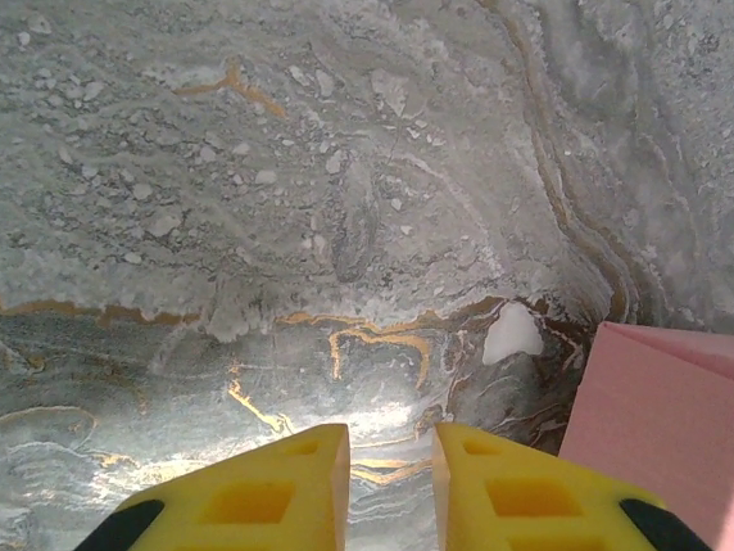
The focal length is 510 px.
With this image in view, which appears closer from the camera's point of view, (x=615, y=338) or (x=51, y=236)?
(x=51, y=236)

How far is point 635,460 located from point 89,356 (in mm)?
124

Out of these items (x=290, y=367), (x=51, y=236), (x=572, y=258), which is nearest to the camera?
(x=51, y=236)

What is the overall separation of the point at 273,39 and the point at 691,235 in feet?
0.483

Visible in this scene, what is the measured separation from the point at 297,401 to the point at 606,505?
77mm

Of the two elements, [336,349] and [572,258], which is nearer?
[336,349]

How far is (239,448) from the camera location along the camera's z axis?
0.120m

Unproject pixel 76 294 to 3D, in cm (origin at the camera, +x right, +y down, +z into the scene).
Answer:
(-5.7, 0.4, 9.9)

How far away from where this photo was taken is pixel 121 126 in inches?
3.78

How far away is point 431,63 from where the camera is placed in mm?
117

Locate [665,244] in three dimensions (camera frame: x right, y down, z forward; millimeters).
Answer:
(98, -10, 161)

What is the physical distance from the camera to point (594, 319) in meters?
0.156

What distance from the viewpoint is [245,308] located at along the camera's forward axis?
0.371 ft

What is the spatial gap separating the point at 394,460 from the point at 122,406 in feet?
0.230

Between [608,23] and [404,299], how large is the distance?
0.310 feet

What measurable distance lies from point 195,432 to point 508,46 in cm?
11.9

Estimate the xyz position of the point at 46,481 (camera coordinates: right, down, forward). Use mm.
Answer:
(-65, 42, 105)

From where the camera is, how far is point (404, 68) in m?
0.115

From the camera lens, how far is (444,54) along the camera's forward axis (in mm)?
118

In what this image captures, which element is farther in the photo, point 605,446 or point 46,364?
point 605,446

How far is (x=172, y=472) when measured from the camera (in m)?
0.115

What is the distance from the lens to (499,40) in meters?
0.122

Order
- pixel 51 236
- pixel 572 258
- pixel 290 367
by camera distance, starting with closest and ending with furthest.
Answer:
pixel 51 236 → pixel 290 367 → pixel 572 258
